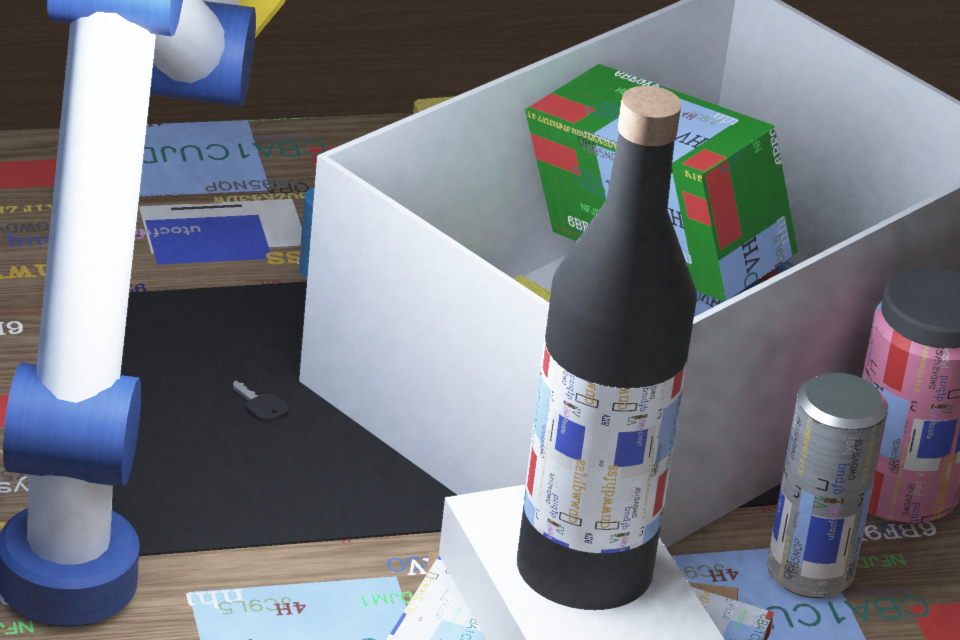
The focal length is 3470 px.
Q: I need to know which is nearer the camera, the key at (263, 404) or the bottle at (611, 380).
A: the bottle
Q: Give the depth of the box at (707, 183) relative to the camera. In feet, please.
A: 6.9 feet
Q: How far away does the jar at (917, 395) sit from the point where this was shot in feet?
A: 6.8 feet
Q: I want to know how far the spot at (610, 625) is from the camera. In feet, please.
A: 6.1 feet
